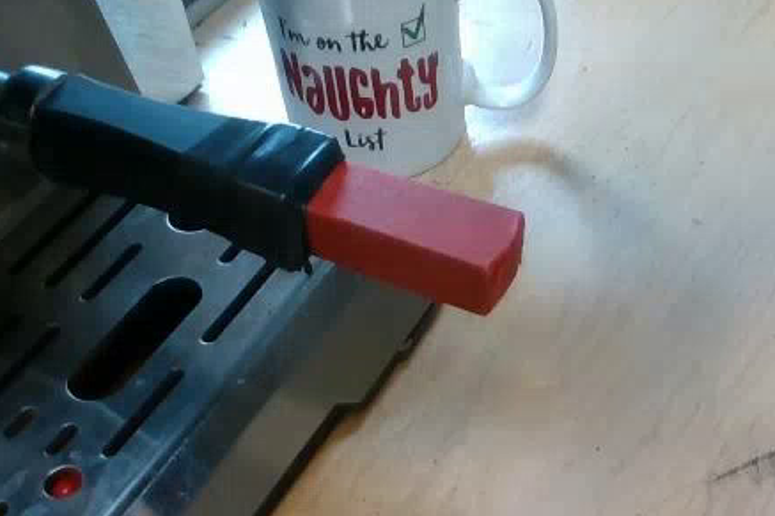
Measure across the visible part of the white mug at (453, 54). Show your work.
Physical size: about 12.1 cm
Opposite edges: (275, 54), (554, 54)
Apparent size = 554 - 275 = 279 px
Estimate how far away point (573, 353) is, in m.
0.416
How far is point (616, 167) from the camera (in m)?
0.487
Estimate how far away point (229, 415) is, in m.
0.328
